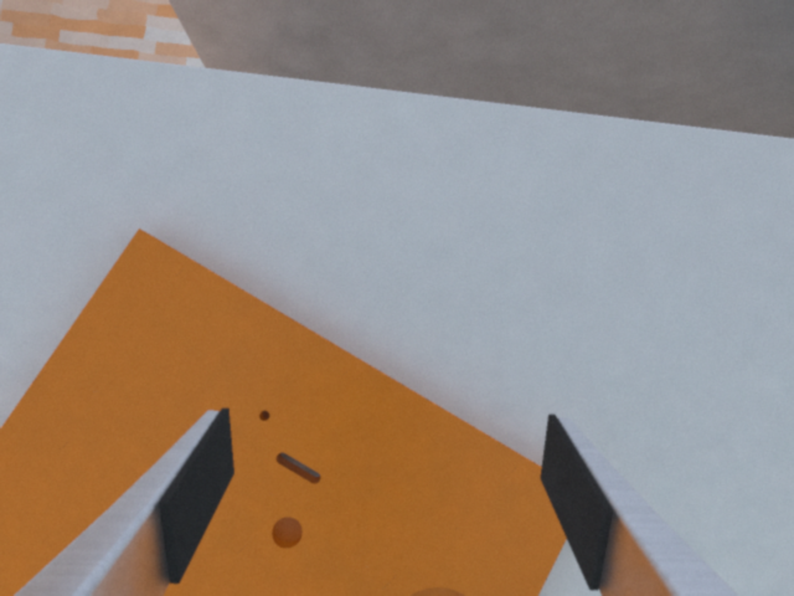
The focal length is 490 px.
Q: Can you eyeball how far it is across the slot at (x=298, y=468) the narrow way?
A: 0.5 cm
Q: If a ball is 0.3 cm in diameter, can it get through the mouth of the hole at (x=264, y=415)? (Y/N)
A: Y
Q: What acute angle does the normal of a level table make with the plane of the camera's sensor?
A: 82 degrees
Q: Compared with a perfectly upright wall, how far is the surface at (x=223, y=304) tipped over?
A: 90 degrees
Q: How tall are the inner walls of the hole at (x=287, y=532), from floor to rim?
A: 0.6 cm
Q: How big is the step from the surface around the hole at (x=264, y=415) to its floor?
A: 0.6 cm
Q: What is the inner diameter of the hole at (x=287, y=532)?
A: 1.2 cm
